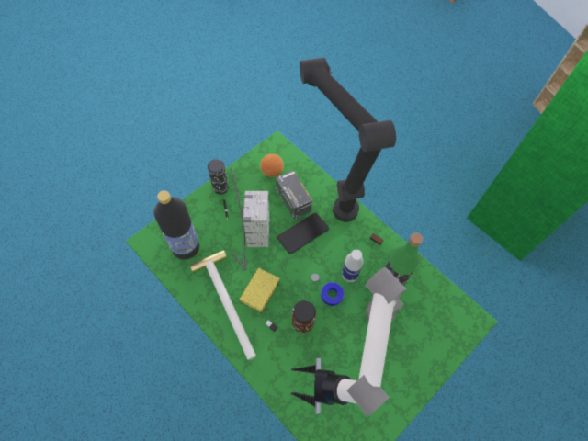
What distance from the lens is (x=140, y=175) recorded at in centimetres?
267.7

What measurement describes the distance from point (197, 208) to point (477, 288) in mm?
1552

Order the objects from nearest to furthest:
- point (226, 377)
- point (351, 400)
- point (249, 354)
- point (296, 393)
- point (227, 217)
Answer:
point (351, 400) → point (296, 393) → point (249, 354) → point (227, 217) → point (226, 377)

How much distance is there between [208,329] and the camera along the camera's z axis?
53.88 inches

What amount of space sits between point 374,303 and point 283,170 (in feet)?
2.325

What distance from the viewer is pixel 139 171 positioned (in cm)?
268.9

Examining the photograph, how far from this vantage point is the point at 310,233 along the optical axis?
1.510 m

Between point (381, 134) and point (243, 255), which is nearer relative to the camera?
point (381, 134)

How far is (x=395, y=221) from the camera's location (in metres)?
2.570

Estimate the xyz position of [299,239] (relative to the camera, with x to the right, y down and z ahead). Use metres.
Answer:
(0.016, 0.059, 1.500)

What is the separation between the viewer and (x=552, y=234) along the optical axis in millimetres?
2553

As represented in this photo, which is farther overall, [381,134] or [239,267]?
[239,267]

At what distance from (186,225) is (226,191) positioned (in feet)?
0.977

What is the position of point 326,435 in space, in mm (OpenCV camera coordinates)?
(85, 564, 1244)

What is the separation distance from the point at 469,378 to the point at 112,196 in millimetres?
2047

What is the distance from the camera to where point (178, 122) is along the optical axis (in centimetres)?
285.8

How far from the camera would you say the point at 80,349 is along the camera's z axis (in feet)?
7.277
